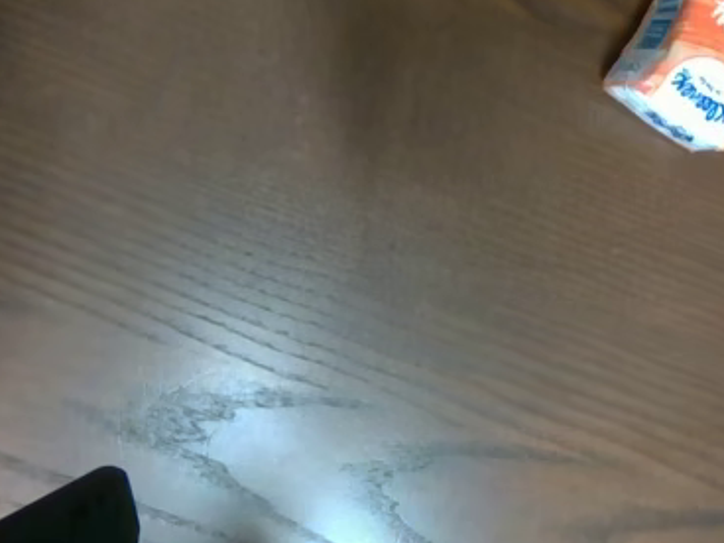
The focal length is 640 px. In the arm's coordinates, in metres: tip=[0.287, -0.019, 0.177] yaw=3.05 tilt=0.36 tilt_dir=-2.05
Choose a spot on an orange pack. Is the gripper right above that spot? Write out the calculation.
Orange pack: pixel (687, 73)
Going straight down, the gripper lands at: (372, 306)
Gap right in the image ≈ 0.120 m
Gap up in the image ≈ 0.094 m
Image right, in the arm's axes = (cos(yaw), sin(yaw)) = (cos(3.05), sin(3.05)) = (-0.996, 0.091)
Image up, in the arm's axes = (-sin(yaw), cos(yaw)) = (-0.091, -0.996)
Move = gap right · image right + gap up · image up = 0.120 · (-0.996, 0.091) + 0.094 · (-0.091, -0.996) = (-0.128, -0.083) m
New position = tip + move = (0.287, -0.019) + (-0.128, -0.083) = (0.159, -0.102) m
Length of the move = √((-0.128)² + (-0.083)²) = 0.153 m
Lined up (within 0.02 m)? 0.153 ≥ 0.02, so no
